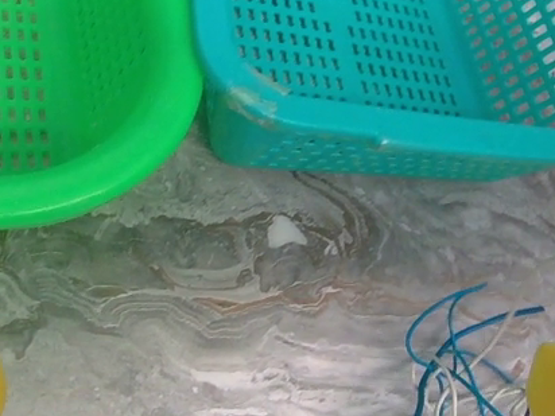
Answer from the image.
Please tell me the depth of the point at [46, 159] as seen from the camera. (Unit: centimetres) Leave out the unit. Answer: 24.0
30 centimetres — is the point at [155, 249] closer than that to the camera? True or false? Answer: true
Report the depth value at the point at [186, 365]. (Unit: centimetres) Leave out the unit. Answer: 23.3
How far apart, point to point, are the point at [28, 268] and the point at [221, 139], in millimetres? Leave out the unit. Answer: 102
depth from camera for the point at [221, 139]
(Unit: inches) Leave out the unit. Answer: 9.9
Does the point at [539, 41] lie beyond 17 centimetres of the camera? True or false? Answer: true
